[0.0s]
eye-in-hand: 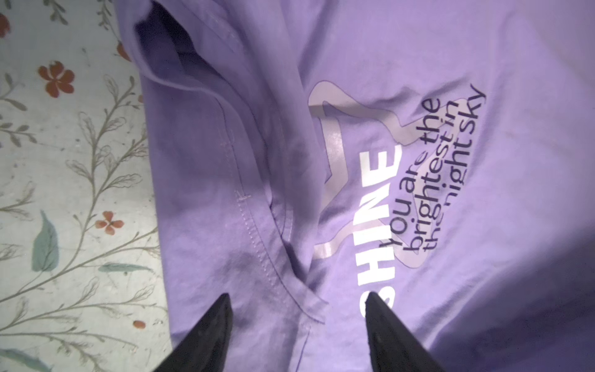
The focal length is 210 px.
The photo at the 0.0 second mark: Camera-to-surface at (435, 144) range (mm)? around 172 mm
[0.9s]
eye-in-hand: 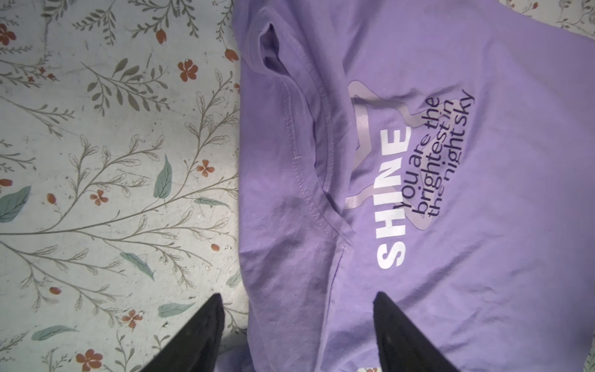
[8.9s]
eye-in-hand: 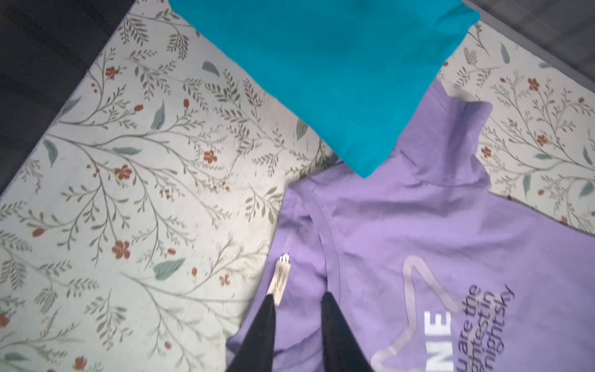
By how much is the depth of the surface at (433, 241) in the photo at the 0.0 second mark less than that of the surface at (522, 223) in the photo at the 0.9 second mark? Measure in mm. 75 mm
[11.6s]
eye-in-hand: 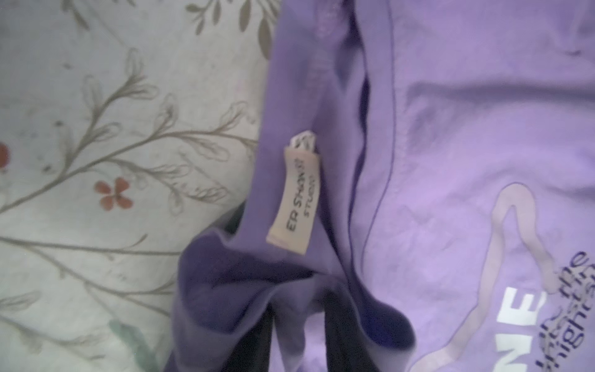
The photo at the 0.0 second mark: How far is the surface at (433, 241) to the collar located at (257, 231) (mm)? around 156 mm
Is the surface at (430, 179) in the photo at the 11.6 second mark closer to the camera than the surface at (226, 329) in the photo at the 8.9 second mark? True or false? true
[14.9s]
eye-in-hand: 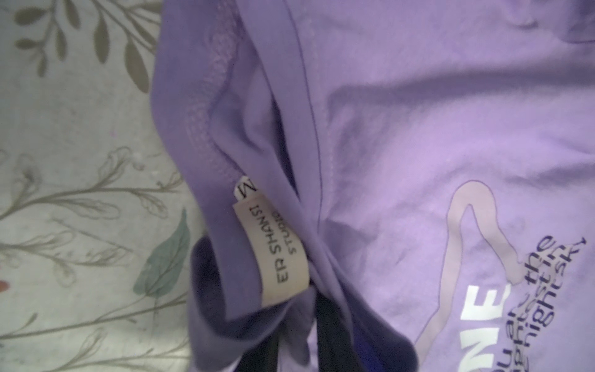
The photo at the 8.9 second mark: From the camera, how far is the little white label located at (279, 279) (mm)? around 229 mm
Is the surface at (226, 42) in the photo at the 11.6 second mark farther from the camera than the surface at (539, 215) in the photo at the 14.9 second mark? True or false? false
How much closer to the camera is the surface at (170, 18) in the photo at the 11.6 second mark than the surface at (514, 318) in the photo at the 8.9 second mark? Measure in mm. 186 mm
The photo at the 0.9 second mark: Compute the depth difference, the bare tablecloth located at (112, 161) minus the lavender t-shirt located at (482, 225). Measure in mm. around -76 mm
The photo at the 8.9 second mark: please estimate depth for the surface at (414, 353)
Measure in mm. around 242 mm
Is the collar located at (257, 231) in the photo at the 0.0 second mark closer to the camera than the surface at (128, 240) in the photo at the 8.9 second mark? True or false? true
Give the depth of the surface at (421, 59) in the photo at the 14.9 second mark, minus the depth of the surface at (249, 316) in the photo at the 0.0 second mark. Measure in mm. -45 mm
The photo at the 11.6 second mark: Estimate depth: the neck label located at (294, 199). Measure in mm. around 83 mm
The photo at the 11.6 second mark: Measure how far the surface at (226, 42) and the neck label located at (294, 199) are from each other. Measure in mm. around 62 mm
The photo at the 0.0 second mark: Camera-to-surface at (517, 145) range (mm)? around 193 mm
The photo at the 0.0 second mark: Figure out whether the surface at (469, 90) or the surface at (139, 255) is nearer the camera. the surface at (139, 255)
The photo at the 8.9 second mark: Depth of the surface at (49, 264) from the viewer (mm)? around 208 mm
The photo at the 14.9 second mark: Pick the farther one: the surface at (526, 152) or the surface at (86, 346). the surface at (526, 152)
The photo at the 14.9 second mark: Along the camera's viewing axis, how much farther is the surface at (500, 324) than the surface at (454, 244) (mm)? around 26 mm
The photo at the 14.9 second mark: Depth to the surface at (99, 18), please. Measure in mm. around 63 mm
